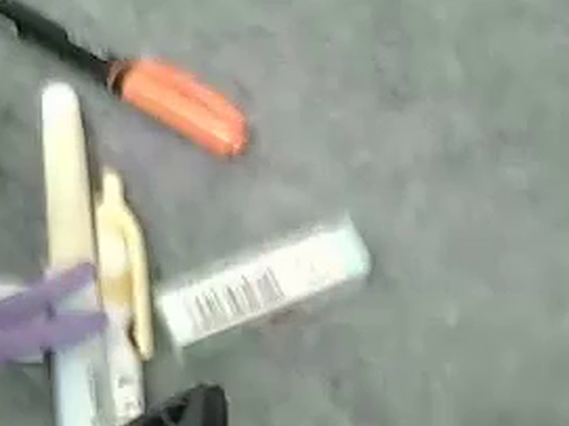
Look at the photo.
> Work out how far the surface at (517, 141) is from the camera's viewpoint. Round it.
31 centimeters
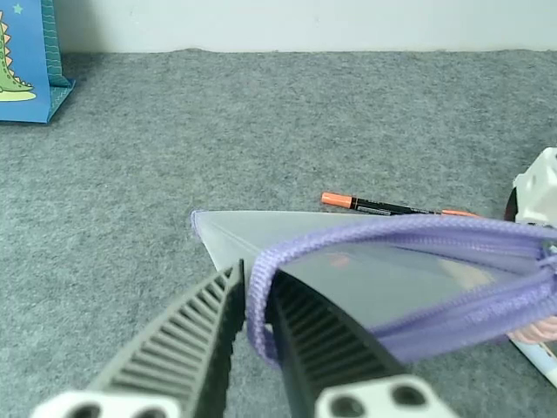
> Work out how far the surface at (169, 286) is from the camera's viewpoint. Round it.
30 centimeters
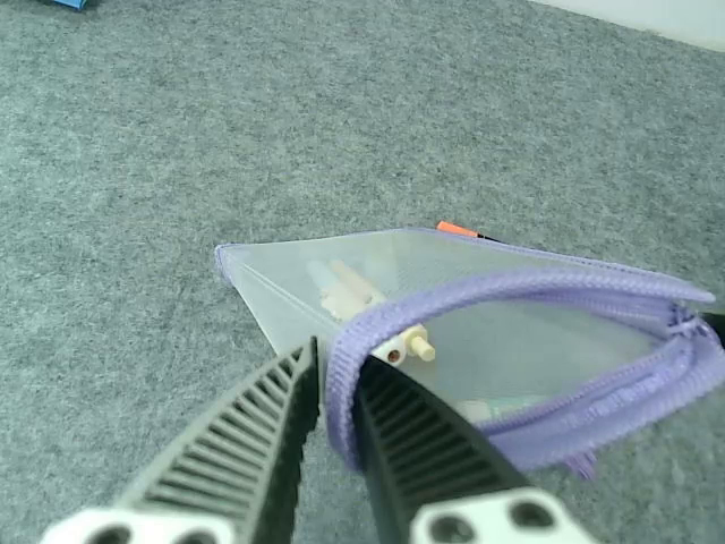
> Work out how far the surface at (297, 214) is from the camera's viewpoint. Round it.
33 centimeters
